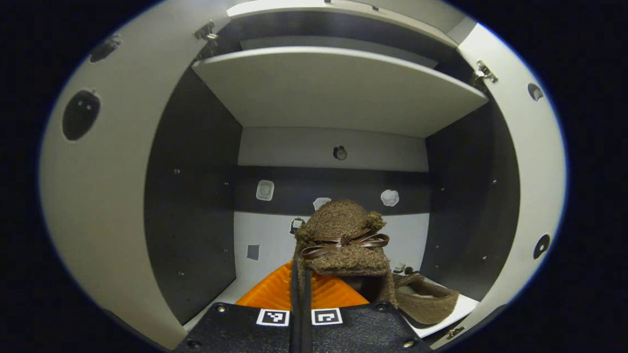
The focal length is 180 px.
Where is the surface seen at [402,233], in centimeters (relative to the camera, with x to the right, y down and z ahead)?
(21.9, 15.4, 37.4)

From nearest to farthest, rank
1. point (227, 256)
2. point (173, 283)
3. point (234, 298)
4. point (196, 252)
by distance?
point (173, 283), point (196, 252), point (234, 298), point (227, 256)

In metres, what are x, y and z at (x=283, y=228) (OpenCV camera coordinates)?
(-0.063, 0.124, 0.356)

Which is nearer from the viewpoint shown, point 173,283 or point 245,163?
point 173,283

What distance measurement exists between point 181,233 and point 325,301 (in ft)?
0.648

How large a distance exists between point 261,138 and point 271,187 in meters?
0.131

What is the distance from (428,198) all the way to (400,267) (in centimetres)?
21.4

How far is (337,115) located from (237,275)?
0.468 metres

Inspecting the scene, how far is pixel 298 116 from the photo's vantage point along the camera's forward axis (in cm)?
34.2

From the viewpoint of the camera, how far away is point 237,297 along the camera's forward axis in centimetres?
25.8

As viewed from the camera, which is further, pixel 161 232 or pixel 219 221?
pixel 219 221

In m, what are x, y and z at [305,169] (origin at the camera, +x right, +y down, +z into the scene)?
(-0.018, -0.016, 0.375)

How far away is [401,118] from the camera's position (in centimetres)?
32.0

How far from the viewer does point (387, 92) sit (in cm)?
24.1

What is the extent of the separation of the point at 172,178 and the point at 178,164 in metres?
0.023

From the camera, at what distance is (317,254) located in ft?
0.397

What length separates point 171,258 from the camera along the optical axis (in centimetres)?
13.7

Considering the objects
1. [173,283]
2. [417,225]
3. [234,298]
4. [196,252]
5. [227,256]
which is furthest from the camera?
[417,225]

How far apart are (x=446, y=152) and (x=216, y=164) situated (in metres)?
0.477

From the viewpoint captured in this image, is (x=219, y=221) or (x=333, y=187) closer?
(x=219, y=221)

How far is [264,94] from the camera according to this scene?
0.858ft

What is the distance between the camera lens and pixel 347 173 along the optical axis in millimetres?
379

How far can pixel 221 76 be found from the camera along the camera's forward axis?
0.198m
